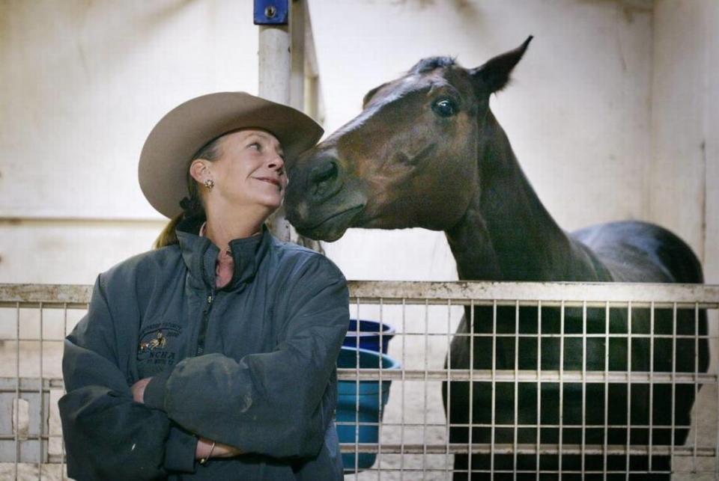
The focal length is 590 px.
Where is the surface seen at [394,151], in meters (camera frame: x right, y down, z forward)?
(0.11, -0.29, 1.93)

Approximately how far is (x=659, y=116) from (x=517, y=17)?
1676 mm

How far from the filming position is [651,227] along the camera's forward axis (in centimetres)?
402

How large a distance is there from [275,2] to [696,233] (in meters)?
4.68

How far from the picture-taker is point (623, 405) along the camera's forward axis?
84.4 inches

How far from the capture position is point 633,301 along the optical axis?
5.23 ft

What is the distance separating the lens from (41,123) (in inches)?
241

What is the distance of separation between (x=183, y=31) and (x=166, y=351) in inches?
221

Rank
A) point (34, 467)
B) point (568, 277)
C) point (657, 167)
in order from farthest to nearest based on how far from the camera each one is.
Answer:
point (657, 167)
point (34, 467)
point (568, 277)

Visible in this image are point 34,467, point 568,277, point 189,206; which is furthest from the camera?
point 34,467

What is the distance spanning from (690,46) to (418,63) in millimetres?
4154

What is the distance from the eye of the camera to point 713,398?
13.9ft

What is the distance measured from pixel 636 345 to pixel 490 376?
905 mm

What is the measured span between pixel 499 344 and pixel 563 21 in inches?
182

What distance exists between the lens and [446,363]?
8.16ft

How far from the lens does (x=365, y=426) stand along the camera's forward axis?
6.19 ft

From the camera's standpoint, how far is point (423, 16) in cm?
546

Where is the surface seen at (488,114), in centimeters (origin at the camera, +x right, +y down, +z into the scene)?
(47, -46, 215)

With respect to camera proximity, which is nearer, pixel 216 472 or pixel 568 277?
pixel 216 472

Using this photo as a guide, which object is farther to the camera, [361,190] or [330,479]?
[361,190]

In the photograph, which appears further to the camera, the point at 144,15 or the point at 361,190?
the point at 144,15

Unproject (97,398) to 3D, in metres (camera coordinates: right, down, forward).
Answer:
(-0.50, 0.30, 1.11)

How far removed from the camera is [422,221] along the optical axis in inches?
80.7
